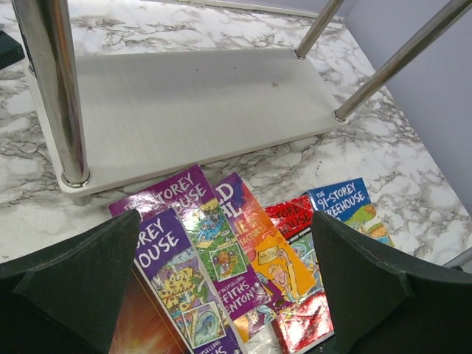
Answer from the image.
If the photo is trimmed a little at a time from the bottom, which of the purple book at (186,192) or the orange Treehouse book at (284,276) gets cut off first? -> the orange Treehouse book
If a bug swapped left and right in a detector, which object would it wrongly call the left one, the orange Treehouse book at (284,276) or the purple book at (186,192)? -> the orange Treehouse book
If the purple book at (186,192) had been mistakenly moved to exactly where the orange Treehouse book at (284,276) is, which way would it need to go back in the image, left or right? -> left
